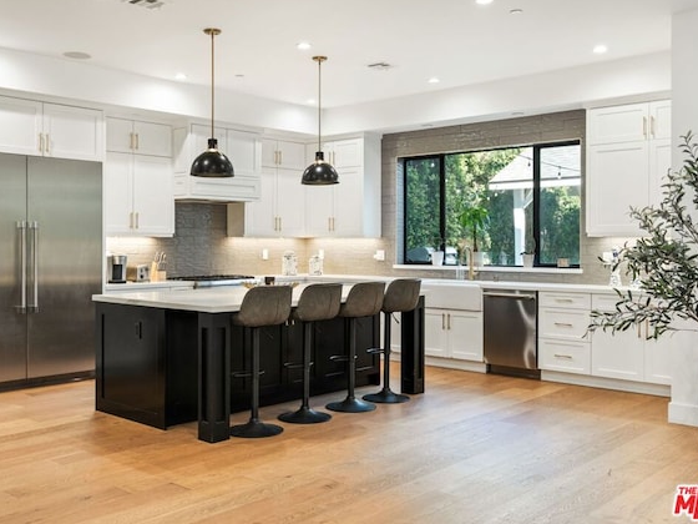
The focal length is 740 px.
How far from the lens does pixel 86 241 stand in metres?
6.60

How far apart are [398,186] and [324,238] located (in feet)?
3.98

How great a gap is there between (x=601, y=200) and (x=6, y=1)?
499 cm

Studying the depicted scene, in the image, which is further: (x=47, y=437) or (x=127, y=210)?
(x=127, y=210)

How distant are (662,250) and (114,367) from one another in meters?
3.72

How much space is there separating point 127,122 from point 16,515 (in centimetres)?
465

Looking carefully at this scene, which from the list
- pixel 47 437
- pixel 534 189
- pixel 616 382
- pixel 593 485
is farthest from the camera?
pixel 534 189

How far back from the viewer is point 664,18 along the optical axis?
5.28 metres

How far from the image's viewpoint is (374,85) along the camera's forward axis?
24.4 ft

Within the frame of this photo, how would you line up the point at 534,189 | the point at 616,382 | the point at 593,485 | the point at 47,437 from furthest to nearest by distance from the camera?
the point at 534,189
the point at 616,382
the point at 47,437
the point at 593,485

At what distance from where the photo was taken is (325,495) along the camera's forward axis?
363 cm

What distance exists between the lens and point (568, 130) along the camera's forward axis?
7.22 metres

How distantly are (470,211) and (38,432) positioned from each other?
4733mm

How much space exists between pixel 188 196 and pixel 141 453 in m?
3.67

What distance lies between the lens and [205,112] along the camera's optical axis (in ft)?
24.4

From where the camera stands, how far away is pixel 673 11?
510cm

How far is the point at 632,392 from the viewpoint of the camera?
20.8 ft

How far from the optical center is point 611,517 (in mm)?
3375

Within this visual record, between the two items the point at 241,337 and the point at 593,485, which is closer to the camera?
the point at 593,485

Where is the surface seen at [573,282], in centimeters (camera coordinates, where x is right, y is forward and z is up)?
(217, 720, -20)

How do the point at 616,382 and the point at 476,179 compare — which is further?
the point at 476,179

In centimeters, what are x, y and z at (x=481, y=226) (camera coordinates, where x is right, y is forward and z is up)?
(142, 799, 38)

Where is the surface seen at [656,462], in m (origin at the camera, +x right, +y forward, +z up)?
(1.75, 4.26, -1.14)
